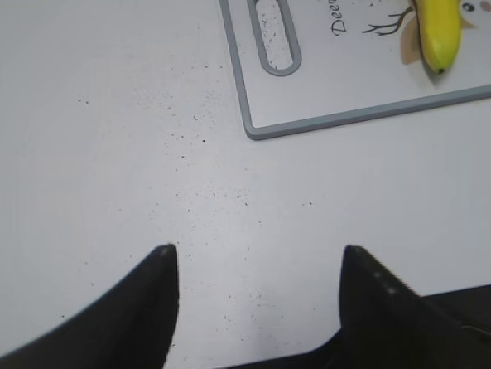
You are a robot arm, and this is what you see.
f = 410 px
Could you estimate how far the cutting board at (354, 68) is from the fingertips of the gripper? about 32.1 centimetres
